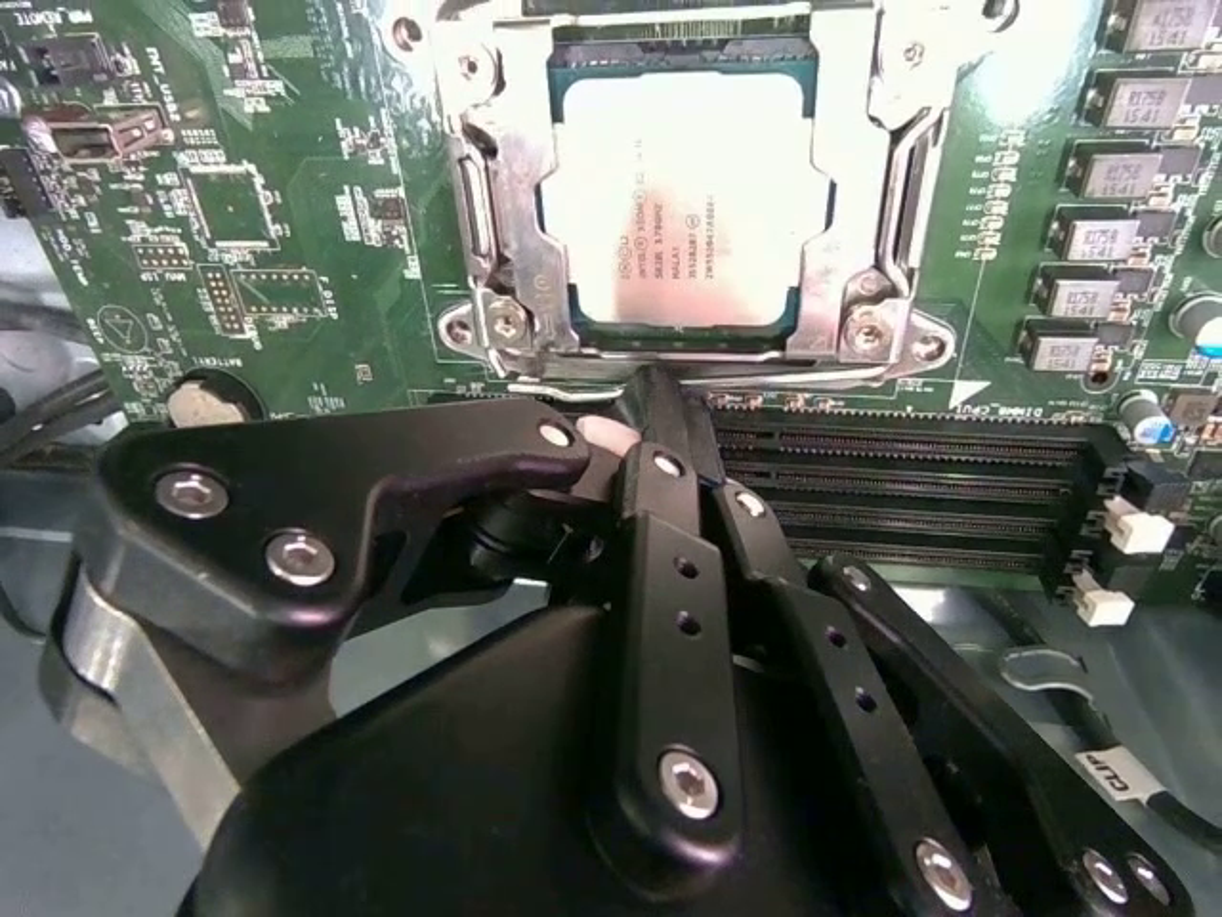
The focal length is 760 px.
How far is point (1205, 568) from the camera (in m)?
0.165
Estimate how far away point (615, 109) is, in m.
0.124
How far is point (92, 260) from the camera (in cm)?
16.9
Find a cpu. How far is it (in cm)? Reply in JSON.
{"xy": [678, 191], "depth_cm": 13.0}
